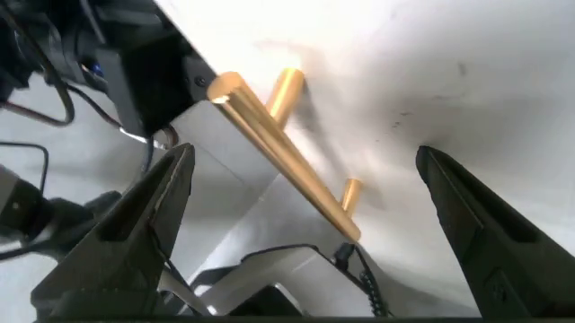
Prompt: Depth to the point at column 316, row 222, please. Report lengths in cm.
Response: about 83.6 centimetres

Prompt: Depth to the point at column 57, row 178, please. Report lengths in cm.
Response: about 58.3 centimetres

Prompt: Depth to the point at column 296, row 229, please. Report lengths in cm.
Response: about 86.1 centimetres

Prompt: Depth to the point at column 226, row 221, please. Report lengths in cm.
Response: about 91.7 centimetres

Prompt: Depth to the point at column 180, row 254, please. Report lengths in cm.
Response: about 87.1 centimetres

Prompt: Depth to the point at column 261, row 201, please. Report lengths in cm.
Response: about 94.7 centimetres

